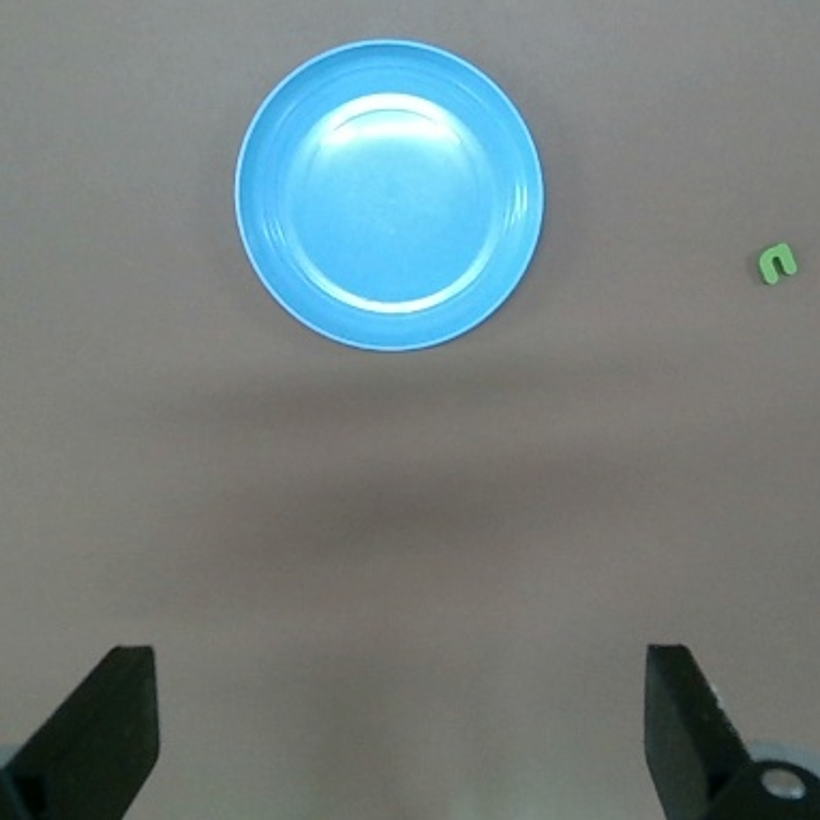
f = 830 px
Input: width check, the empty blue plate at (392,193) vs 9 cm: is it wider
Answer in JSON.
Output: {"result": true}
